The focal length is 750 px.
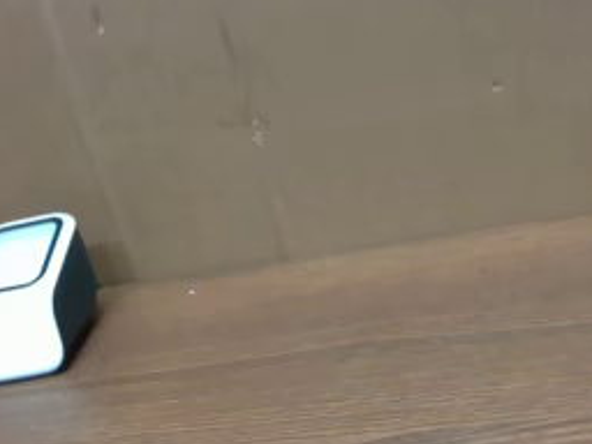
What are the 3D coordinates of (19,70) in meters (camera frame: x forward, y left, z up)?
(0.645, 0.230, 0.125)

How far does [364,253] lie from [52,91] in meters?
0.296

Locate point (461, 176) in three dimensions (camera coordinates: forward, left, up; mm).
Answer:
(603, -133, 35)

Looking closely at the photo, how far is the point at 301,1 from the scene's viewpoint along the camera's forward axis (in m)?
0.577

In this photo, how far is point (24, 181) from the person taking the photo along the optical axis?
684 millimetres

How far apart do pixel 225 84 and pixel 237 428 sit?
29.1cm

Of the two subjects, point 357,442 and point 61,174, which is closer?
point 357,442

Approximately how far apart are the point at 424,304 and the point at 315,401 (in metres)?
0.122

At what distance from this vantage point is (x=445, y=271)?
56.4 cm

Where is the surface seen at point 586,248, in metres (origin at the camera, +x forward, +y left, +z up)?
(0.544, -0.214, -0.020)

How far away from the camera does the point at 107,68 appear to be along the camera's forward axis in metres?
0.628

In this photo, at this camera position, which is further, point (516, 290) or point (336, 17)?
point (336, 17)

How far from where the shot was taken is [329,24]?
580 millimetres

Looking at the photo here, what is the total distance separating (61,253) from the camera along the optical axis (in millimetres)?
585

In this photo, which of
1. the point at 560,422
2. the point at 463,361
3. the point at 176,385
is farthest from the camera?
the point at 176,385

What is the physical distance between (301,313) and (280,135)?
153 mm

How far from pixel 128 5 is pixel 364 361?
0.338 m

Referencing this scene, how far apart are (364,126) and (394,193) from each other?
0.061 m

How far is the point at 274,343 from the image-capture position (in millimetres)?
524

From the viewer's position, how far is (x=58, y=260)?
0.578m

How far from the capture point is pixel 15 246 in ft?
1.985

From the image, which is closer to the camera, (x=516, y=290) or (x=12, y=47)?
(x=516, y=290)

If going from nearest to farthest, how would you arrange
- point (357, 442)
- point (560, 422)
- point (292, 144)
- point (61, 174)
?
1. point (560, 422)
2. point (357, 442)
3. point (292, 144)
4. point (61, 174)
